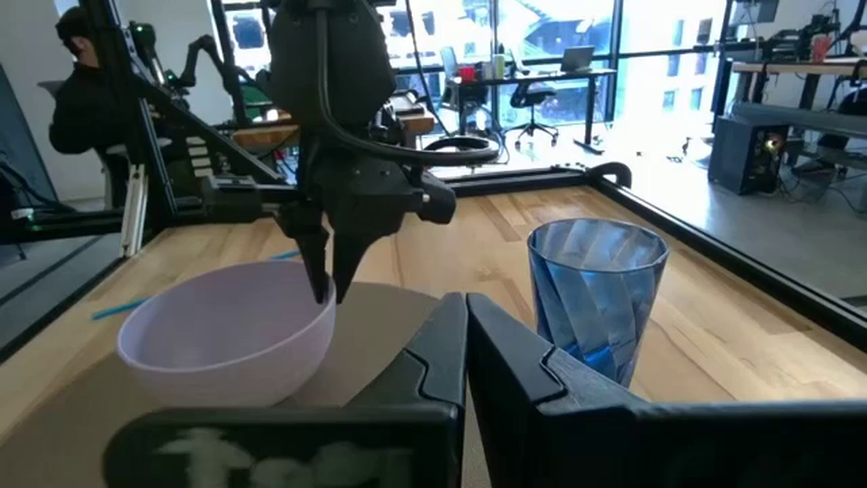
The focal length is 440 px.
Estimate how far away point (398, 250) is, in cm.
57.7
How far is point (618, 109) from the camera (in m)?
4.399
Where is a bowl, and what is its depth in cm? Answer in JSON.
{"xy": [224, 340], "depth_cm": 37.1}
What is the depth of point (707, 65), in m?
4.009
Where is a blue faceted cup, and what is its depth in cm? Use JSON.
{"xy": [598, 258], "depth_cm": 31.6}
